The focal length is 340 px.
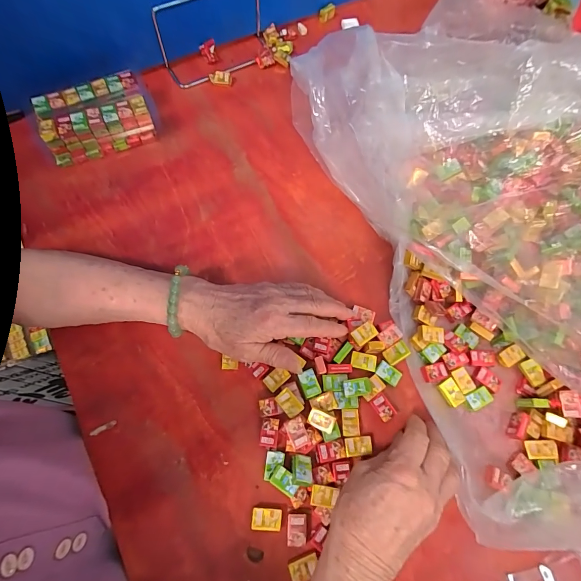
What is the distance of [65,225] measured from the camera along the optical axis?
398 millimetres

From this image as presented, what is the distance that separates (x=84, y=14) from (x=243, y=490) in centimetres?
56.4

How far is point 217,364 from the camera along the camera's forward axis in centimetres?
35.1

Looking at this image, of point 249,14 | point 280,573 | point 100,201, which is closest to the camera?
point 280,573

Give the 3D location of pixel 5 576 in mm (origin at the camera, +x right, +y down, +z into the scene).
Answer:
(-185, 186, 224)

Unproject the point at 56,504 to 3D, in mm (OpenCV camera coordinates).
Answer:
(-181, 166, 266)

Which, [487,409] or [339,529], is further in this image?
[487,409]

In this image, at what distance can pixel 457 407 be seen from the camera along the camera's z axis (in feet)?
1.15

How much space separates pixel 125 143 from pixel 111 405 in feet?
1.03

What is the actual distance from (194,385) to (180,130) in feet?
1.08

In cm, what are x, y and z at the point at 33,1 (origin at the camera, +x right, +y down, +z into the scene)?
(-29.7, -33.3, 39.7)

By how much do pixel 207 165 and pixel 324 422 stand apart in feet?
1.09

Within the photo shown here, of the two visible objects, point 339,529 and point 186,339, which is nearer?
point 339,529

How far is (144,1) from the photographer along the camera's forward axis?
413mm

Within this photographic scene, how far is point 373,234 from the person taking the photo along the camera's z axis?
416 mm

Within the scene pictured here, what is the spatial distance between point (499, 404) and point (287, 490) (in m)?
0.23

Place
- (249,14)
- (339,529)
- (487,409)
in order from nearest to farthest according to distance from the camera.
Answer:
(339,529)
(487,409)
(249,14)

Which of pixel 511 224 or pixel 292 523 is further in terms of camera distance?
pixel 511 224

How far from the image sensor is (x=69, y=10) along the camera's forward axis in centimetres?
41.0

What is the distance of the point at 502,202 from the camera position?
0.38 m

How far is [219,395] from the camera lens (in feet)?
1.12

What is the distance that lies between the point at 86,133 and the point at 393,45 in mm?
349

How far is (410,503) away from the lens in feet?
0.85
